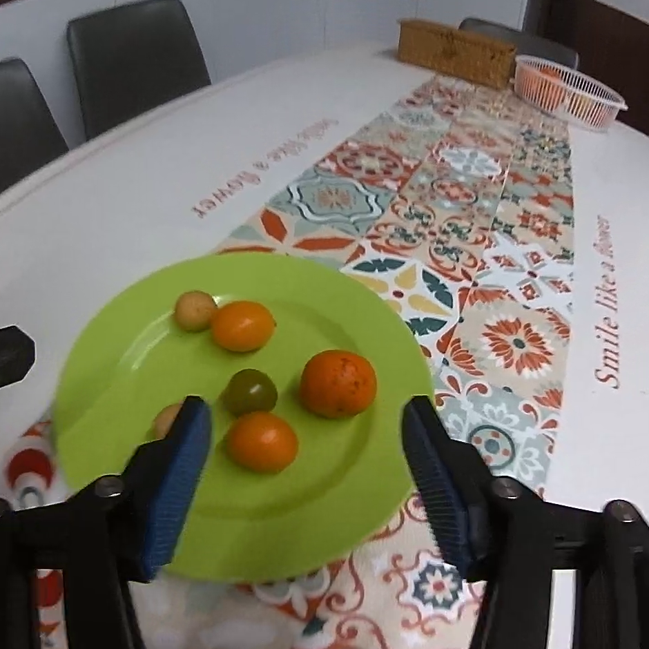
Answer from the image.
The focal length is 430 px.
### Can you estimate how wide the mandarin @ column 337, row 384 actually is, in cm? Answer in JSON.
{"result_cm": 4.2}

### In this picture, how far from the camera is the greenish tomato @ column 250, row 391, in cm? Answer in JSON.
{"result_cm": 21.9}

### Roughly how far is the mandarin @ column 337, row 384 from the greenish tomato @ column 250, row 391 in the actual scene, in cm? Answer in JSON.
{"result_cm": 4.5}

